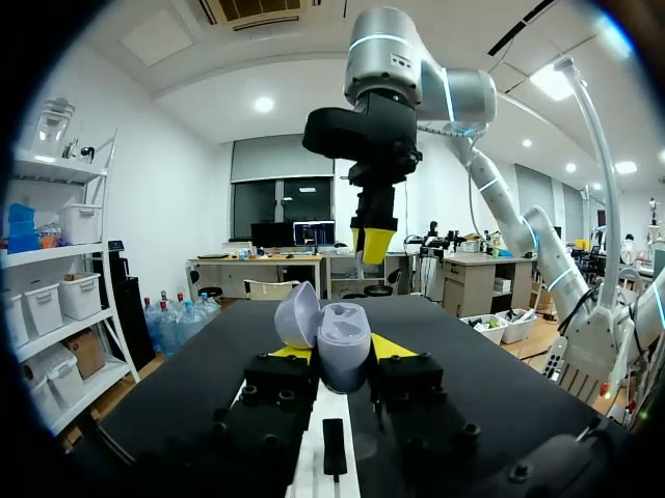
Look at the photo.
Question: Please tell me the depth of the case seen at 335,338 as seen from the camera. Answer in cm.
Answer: Around 8.3cm

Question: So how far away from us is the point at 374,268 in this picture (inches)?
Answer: Around 106.7in

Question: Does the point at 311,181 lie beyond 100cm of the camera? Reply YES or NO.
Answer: YES

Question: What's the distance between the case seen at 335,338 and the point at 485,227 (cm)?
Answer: Around 350.5cm

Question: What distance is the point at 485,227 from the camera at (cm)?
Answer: Around 279.8cm

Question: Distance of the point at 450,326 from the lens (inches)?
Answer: Around 18.6in

